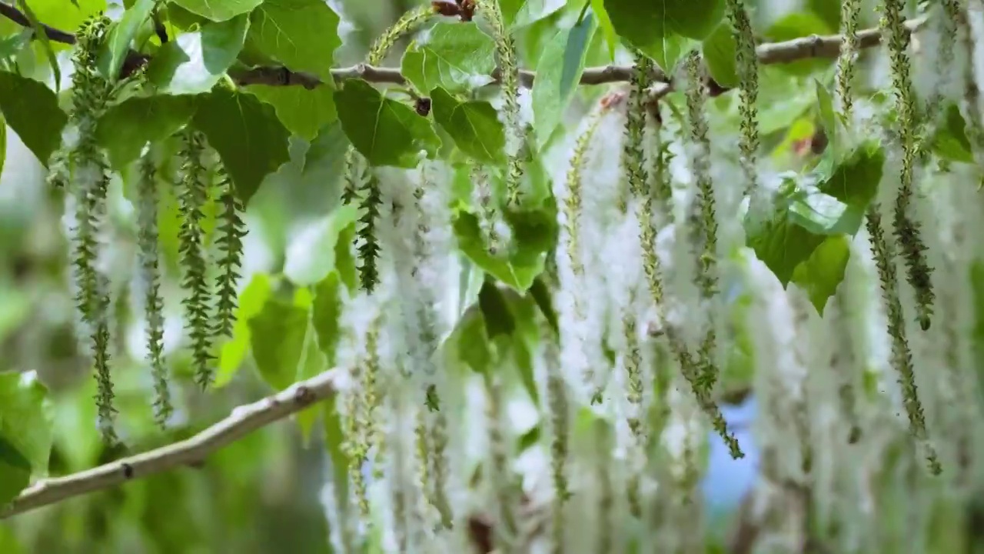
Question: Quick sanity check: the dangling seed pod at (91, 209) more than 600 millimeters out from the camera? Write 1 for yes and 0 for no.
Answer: 0

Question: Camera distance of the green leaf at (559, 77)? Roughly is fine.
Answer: Somewhere near 468 millimeters.

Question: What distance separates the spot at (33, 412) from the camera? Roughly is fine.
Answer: 569 millimeters from the camera.

